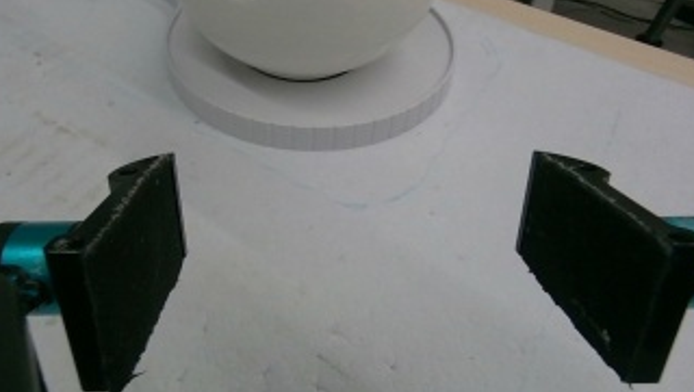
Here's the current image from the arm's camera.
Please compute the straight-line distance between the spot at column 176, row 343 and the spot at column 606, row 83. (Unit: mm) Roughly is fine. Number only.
279
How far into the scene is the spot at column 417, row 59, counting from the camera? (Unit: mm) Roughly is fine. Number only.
272
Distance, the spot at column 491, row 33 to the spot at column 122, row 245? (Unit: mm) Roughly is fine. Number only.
299
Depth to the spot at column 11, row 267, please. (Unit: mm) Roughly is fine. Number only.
74
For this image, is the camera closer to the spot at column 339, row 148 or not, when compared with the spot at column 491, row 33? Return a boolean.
True
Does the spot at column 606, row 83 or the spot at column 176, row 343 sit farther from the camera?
spot at column 606, row 83
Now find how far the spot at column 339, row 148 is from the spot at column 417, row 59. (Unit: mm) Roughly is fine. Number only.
78
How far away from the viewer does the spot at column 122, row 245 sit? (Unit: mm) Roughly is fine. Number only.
79
